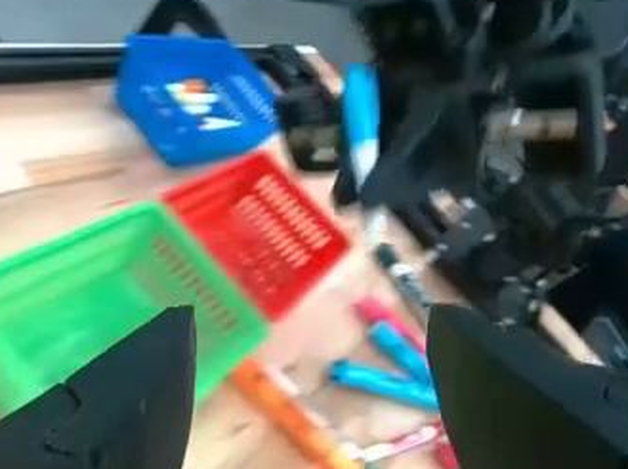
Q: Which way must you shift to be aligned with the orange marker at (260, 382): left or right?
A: Left.
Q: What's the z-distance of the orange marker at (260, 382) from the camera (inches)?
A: 16.2 inches.
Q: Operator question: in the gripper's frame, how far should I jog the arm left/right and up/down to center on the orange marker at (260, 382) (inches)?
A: 0.5 inches to the left, then 7.1 inches down.
